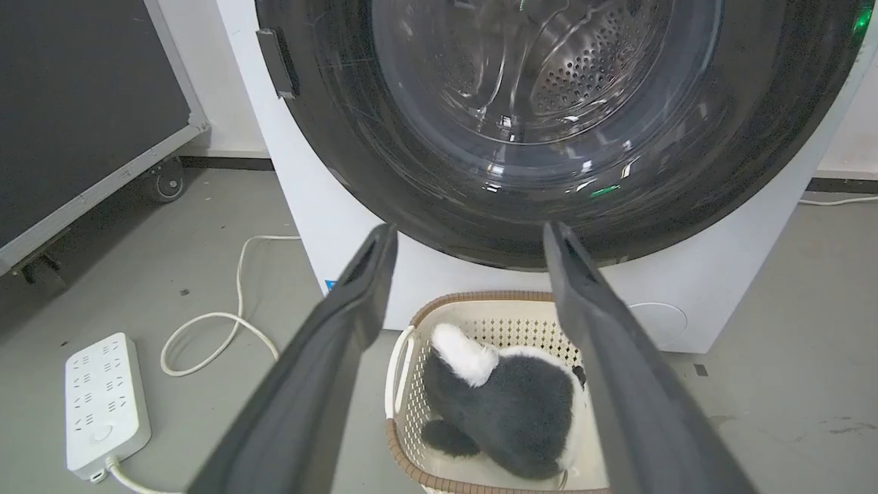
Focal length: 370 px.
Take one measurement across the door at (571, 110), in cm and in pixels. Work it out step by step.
True size ~ 47.7 cm
Endpoints: (290, 110), (828, 110)
Size in pixels = 828 - 290 = 538 px
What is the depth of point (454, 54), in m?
0.373
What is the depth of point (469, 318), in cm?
52.4
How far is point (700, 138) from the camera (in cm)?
32.2
